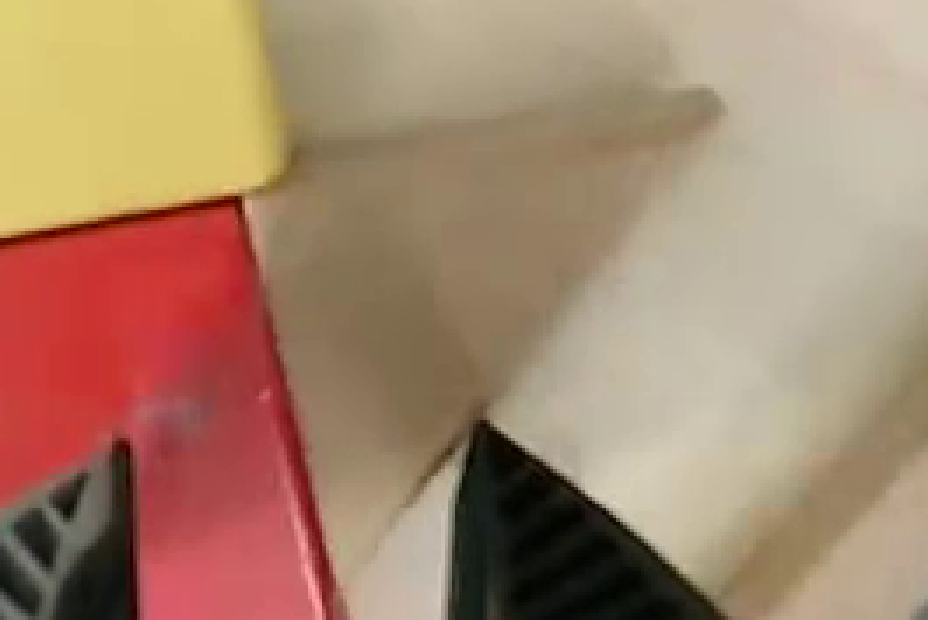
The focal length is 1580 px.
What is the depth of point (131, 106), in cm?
11.0
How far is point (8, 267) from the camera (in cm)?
11.6
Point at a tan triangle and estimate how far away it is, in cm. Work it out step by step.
Position in the image: (428, 250)
Endpoints: (302, 153), (539, 345)
Size in pixels = √((539 - 302)² + (345 - 153)²) = 305 px
Actual size ≈ 2.4 cm
Depth = focal length · actual size / size in pixels = 1580 · 2.4 / 305 = 12.4 cm
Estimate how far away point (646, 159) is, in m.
0.12
